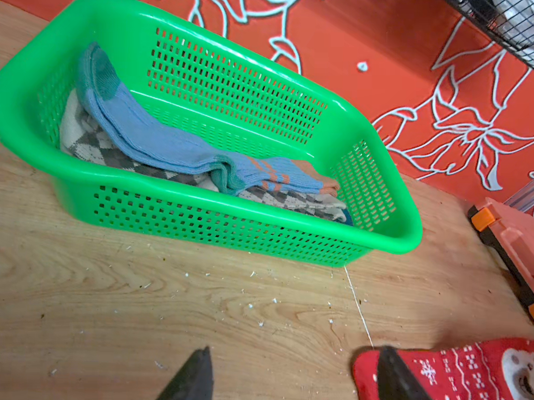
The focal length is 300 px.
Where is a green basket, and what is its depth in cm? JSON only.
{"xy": [218, 92], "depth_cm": 40.5}
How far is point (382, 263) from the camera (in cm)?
41.0
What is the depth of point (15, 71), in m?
0.19
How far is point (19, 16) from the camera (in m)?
0.38
